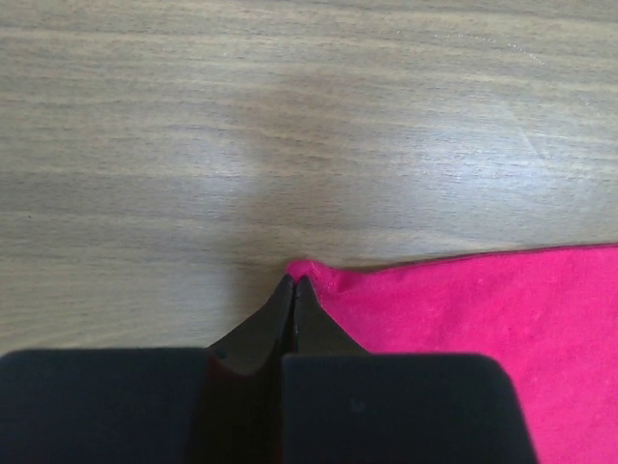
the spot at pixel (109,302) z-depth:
15.0 cm
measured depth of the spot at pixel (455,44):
13.8 cm
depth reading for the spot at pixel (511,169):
15.1 cm
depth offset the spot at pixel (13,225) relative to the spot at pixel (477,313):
-2.2 cm
